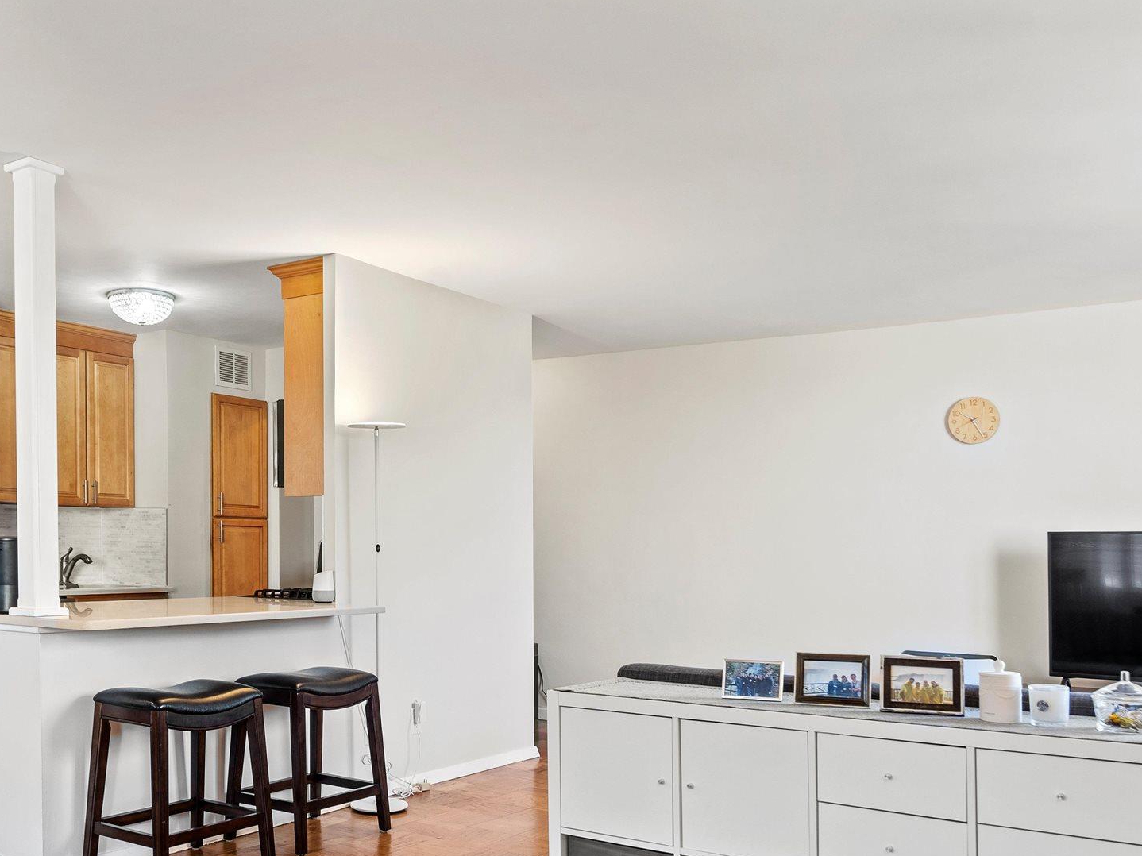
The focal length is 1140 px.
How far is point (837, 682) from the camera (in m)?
2.812
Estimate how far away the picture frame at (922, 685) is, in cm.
266.6
